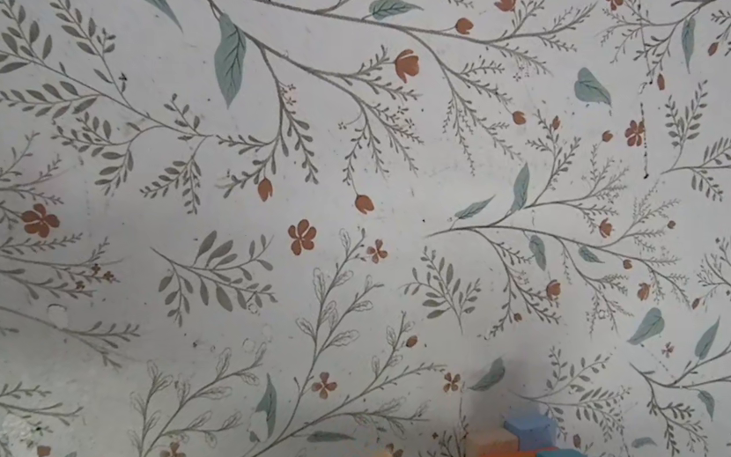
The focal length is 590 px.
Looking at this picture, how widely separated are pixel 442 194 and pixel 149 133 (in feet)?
0.543

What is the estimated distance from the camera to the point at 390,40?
0.326m

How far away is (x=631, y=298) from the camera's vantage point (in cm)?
42.4

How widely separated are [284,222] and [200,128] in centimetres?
6.2

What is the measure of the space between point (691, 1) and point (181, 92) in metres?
0.341

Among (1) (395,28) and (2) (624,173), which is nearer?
(1) (395,28)

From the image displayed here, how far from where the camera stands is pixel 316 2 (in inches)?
12.04

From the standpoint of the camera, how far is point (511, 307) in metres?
0.379

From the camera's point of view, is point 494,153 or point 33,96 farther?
point 494,153

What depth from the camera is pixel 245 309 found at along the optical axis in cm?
30.5

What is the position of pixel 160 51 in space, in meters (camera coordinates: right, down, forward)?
(-0.099, -0.078, 0.275)

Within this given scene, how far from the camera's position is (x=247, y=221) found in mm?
301

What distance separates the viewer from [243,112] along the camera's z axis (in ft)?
0.967

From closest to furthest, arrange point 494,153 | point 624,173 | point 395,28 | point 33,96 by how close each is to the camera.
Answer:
point 33,96, point 395,28, point 494,153, point 624,173

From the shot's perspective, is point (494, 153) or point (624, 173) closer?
point (494, 153)

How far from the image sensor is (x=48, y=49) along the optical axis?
254 millimetres

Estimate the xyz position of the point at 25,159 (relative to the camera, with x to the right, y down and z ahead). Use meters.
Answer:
(-0.153, -0.029, 0.253)

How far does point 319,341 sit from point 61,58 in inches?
7.21

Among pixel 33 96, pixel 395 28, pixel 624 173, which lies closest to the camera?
pixel 33 96

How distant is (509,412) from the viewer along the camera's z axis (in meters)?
0.388

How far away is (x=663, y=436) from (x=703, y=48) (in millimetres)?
256

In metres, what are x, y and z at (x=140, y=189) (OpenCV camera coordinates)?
(-0.110, -0.017, 0.276)

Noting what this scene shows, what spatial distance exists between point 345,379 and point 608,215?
204 millimetres
